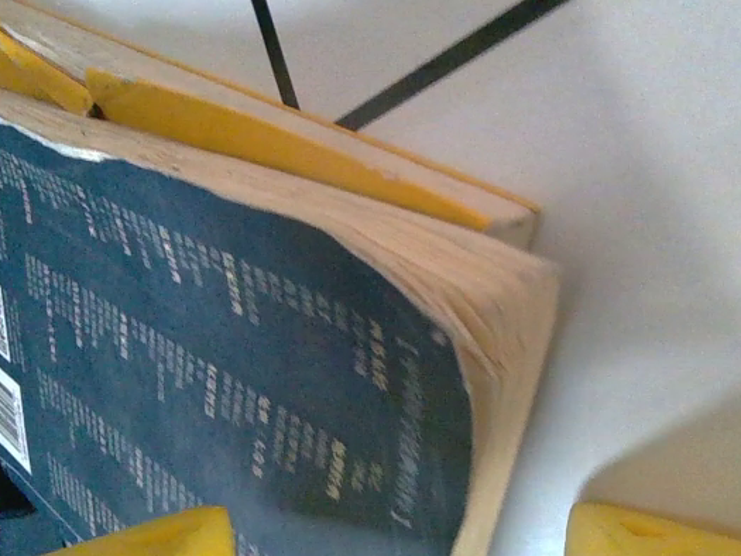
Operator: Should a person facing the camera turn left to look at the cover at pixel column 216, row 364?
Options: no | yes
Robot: no
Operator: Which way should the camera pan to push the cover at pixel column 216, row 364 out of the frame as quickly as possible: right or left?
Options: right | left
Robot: right
